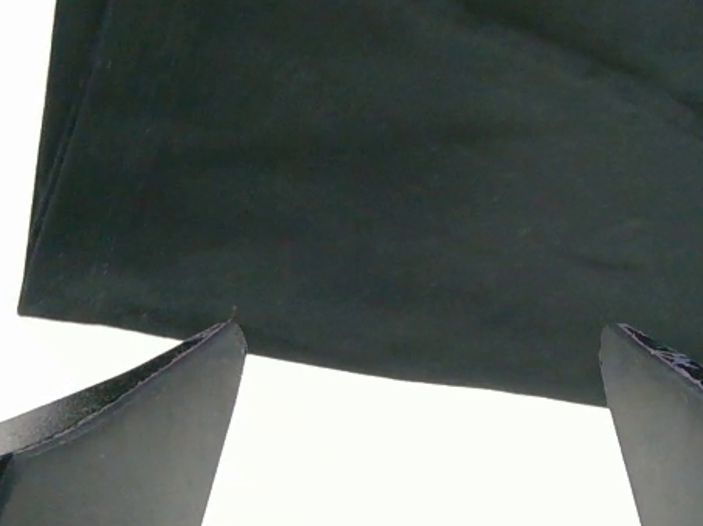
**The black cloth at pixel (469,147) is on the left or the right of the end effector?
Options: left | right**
right

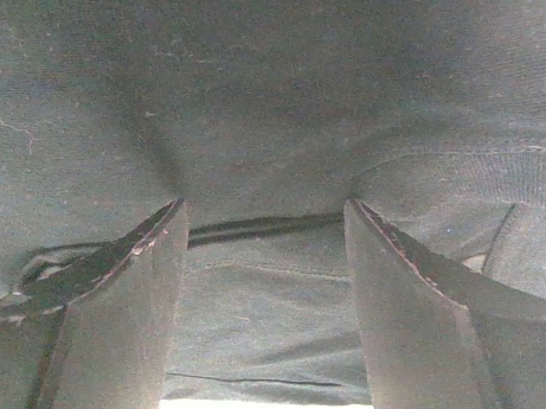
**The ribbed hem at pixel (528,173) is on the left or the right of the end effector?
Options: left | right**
right

